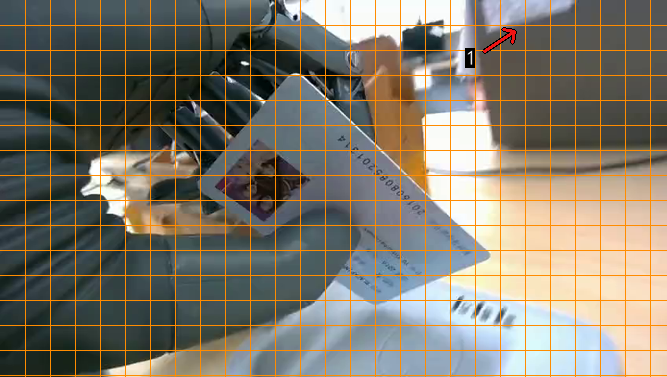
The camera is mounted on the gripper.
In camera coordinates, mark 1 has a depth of 29.6 centimeters.
